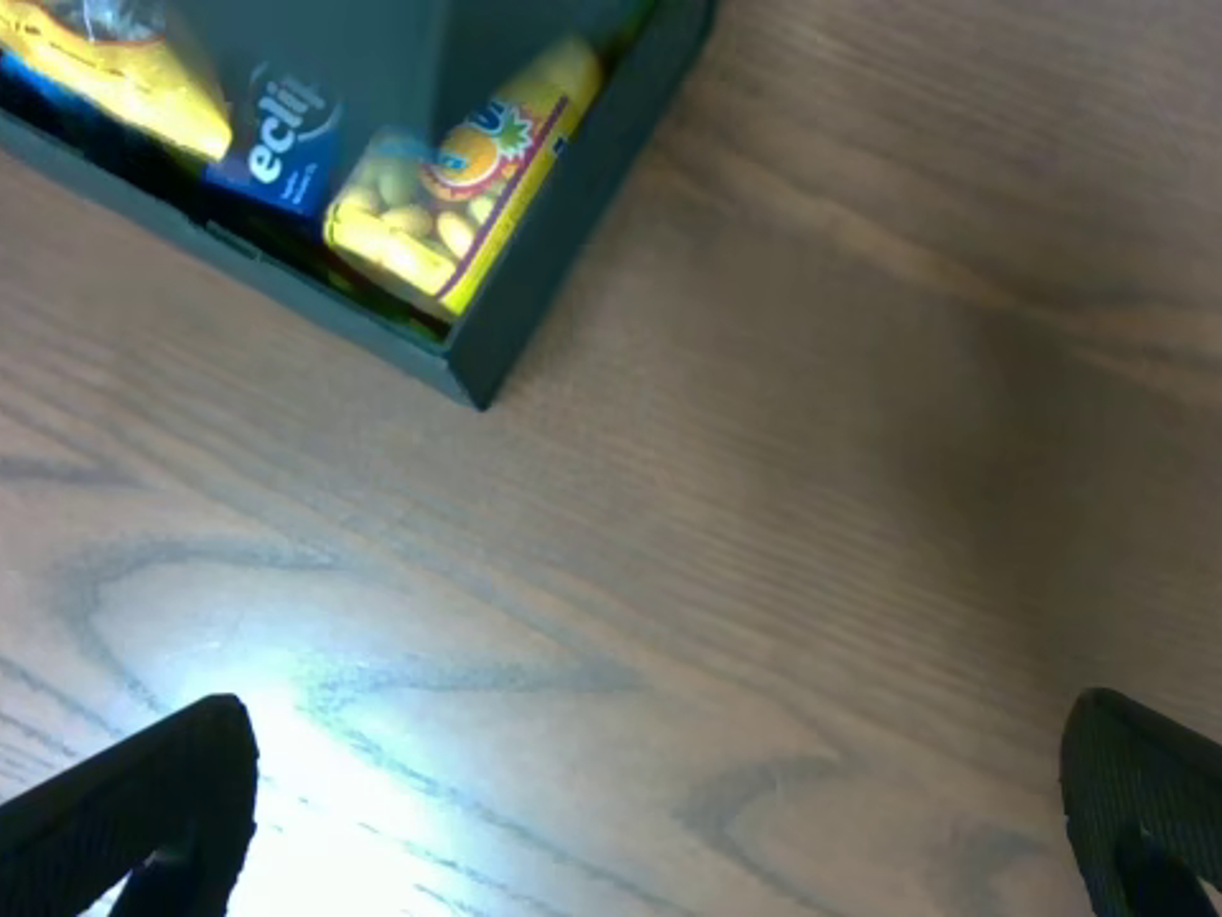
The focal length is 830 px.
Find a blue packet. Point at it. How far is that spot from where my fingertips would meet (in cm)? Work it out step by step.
Where the fingertips would meet: at (645, 758), depth: about 9.5 cm
Blue packet: at (278, 164), depth: about 25.4 cm
Forward = object depth - fingertip depth = 25.4 - 9.5 = 15.9 cm
Right of the fingertips: about -11.3 cm
Down from the fingertips: about -12.4 cm
Distance = sqrt(forward^2 + right^2 + down^2) = sqrt(15.9^2 + (-11.3)^2 + (-12.4)^2) = 23.1 cm
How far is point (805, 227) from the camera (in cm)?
32.5
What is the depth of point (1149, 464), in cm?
32.2
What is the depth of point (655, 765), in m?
0.29
